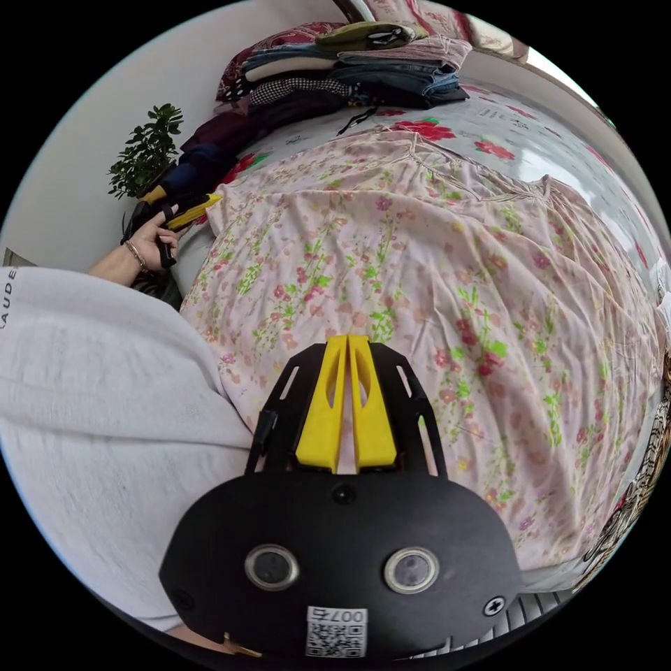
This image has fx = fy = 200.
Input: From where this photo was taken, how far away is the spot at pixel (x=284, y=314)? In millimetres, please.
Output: 288mm
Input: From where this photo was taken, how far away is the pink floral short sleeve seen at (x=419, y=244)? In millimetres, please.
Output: 248mm
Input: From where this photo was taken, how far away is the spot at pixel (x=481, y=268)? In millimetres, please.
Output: 207mm
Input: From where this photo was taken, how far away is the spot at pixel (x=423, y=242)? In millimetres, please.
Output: 245mm
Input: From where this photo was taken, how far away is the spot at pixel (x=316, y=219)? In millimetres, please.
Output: 320mm
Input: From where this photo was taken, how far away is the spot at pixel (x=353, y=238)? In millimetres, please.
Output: 289mm
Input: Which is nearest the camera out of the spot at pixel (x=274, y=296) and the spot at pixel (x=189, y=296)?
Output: the spot at pixel (x=274, y=296)
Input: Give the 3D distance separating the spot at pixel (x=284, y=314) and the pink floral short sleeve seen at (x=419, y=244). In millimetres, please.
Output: 224mm
